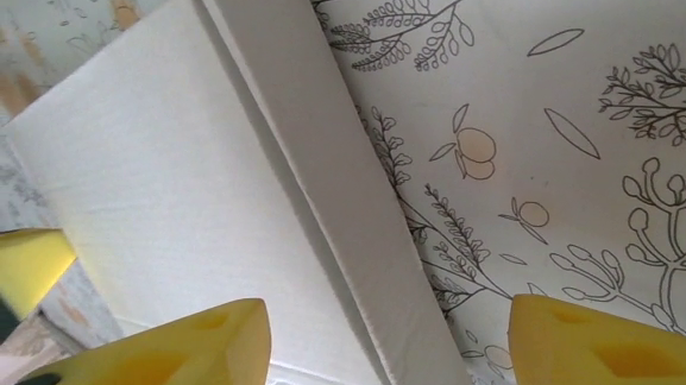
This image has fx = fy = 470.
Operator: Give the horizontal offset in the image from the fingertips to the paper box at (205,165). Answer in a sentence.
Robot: The left/right gap between the gripper fingers and the paper box measures 5 centimetres to the left.
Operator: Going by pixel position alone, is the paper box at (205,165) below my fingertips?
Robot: No.
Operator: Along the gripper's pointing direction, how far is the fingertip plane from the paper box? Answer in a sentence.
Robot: The approach-axis offset between the TCP and the paper box is 3 centimetres.
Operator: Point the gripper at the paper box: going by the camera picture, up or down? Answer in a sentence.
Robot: In image space, the end effector points at the paper box after moving up.
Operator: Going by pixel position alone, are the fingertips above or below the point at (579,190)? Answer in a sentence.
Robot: In the image, the fingertips are below the point at (579,190).
